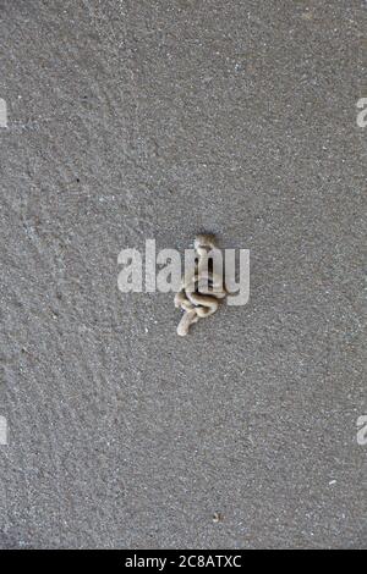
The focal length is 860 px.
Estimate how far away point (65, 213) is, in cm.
41.7
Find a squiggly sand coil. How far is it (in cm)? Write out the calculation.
Pixel: (200, 286)
Edge pixels: (184, 336), (212, 236)
Span in pixels = √((212 − 184)² + (336 − 236)²) = 104 px
Real span ≈ 5.0 cm
Distance = focal length × real span ÷ span in pixels = 860 × 5.0 ÷ 104 = 41.3 cm
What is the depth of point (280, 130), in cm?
40.9
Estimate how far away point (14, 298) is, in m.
0.42
